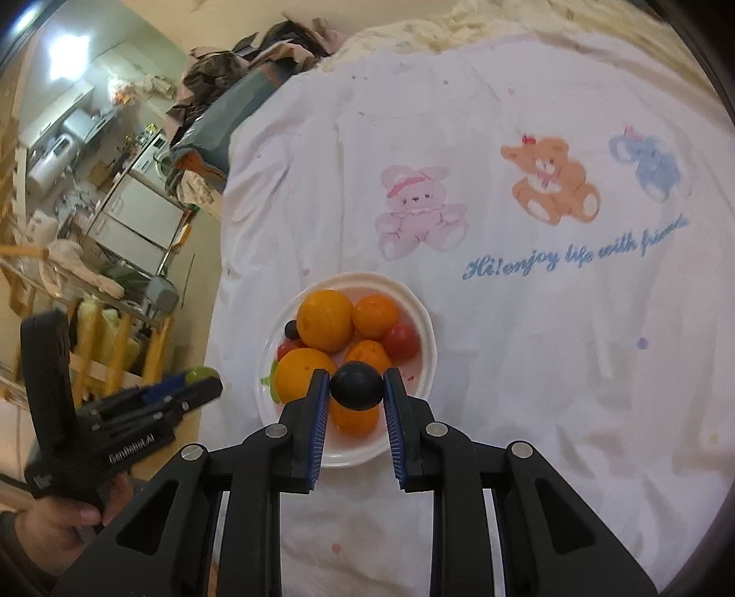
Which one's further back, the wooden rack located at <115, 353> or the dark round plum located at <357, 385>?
The wooden rack
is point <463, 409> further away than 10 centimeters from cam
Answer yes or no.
Yes
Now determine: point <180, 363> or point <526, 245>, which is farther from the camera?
Point <180, 363>
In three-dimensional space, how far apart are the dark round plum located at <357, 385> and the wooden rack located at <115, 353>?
172.2 centimeters
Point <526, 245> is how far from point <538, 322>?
7.5 centimeters
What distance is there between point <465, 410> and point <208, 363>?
33.2 centimeters
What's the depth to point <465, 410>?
20.5 centimeters
